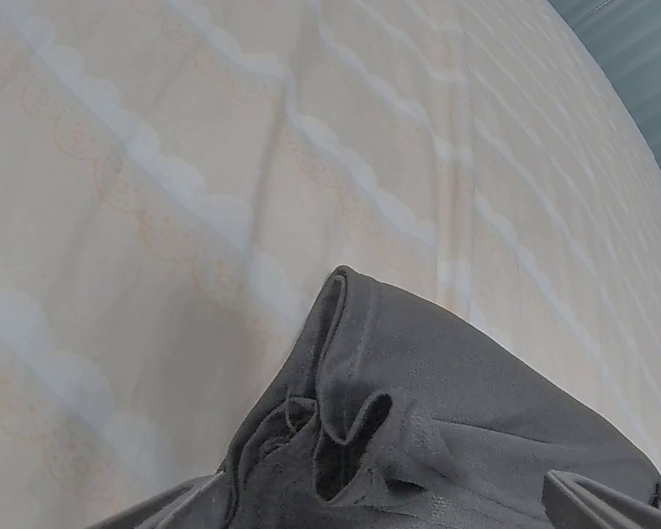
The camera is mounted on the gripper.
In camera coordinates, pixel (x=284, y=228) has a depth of 14.6 cm.
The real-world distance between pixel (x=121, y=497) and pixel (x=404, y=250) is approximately 15.5 cm.
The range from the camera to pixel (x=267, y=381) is 11.9 cm.
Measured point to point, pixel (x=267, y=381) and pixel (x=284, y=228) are 6.3 cm apart.
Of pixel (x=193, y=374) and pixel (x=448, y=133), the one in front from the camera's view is pixel (x=193, y=374).
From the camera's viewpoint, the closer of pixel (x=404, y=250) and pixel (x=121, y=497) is pixel (x=121, y=497).
